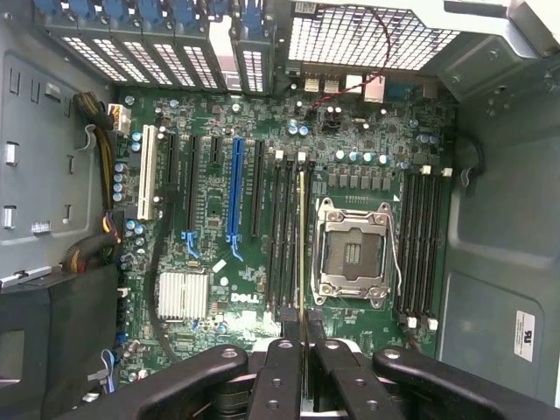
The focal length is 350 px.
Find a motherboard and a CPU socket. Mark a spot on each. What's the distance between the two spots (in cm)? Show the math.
Motherboard: pixel (292, 196), depth ≈ 32.8 cm
CPU socket: pixel (351, 241), depth ≈ 33.1 cm
Offset in the image plane ≈ 7.1 cm
Depth offset = 33.1 - 32.8 = 0.3 cm
Distance = √(offset in the image plane² + depth offset²) = √(7.1² + 0.3²) = 7.1 cm
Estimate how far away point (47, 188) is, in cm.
24.2
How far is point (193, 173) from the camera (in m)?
0.33
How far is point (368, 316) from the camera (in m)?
0.34
